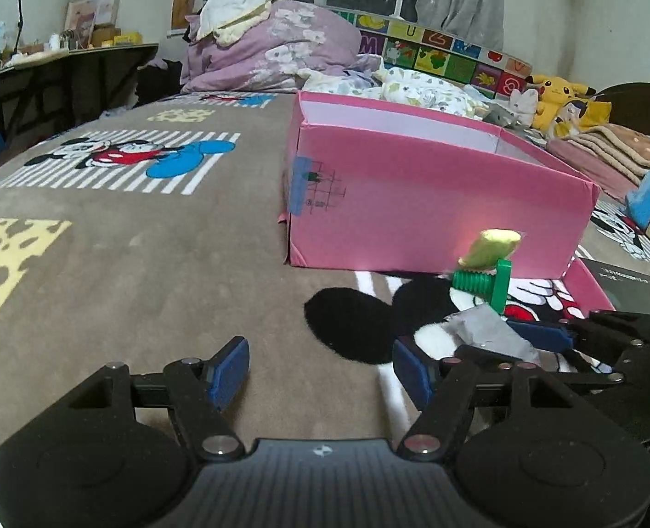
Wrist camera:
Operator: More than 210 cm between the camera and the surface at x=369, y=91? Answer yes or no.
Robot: No.
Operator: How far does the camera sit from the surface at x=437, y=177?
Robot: Approximately 22.5 cm.
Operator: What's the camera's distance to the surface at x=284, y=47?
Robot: Approximately 105.9 cm.
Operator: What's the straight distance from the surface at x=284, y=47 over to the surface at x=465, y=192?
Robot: Approximately 113.1 cm.
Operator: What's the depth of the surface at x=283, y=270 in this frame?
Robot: Approximately 25.2 cm.
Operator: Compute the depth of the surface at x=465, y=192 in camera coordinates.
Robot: Approximately 23.3 cm.
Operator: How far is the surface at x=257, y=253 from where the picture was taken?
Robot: Approximately 26.4 cm.
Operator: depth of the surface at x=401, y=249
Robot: Approximately 25.9 cm.
